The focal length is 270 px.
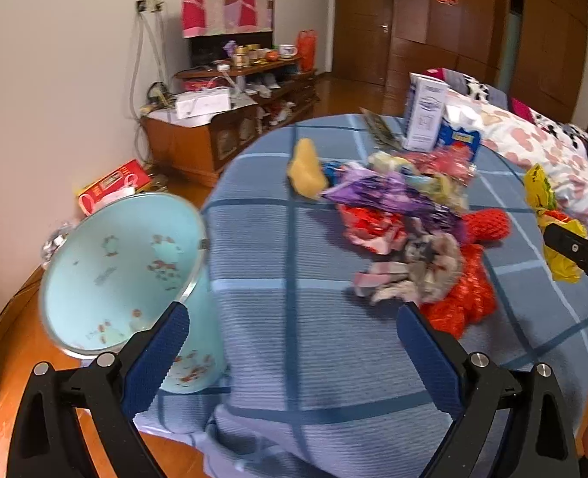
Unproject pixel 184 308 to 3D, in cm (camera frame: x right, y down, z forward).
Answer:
(-4.6, 2.9, 10.3)

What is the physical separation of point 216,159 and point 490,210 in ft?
3.939

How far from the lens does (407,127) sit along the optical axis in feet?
1.260

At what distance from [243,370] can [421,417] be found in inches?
4.88

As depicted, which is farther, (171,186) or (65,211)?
(171,186)

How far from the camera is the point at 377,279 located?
19.0 cm

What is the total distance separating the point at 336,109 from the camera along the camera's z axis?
2353 mm

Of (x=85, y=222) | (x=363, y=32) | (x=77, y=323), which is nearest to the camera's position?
(x=77, y=323)

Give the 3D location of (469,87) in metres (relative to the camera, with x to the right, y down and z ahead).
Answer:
(1.106, -0.941, 1.204)

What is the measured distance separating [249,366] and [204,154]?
1201 mm

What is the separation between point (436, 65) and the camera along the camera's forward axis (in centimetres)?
237.7

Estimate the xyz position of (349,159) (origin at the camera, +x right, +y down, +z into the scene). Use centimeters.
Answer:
(8.1, -11.4, 36.8)

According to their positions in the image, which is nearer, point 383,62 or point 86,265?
point 86,265

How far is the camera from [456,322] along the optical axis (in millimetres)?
156

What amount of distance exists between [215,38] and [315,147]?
141.6 cm

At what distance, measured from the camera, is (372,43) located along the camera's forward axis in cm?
291.4

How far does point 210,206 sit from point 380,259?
0.184 metres

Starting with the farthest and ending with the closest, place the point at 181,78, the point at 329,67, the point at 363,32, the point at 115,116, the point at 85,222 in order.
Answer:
1. the point at 329,67
2. the point at 363,32
3. the point at 181,78
4. the point at 115,116
5. the point at 85,222

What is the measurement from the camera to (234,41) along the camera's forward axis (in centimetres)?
127.4

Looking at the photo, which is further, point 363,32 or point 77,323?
point 363,32

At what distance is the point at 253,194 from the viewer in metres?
0.292

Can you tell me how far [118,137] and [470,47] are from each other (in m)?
3.562

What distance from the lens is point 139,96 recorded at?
3.581ft
